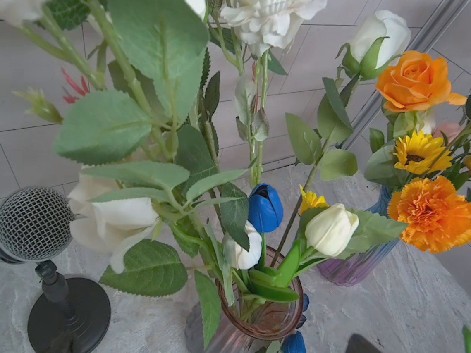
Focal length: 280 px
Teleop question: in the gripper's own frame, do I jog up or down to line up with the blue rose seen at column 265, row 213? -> down
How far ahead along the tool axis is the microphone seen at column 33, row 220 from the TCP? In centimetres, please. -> 9.7 centimetres
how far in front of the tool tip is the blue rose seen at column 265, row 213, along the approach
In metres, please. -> 0.133 metres
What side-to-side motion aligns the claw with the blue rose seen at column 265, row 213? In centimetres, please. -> right by 4.3 centimetres
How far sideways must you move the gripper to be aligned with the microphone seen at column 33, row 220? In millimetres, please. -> left by 123 millimetres
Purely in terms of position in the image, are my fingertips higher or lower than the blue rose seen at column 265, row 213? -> lower
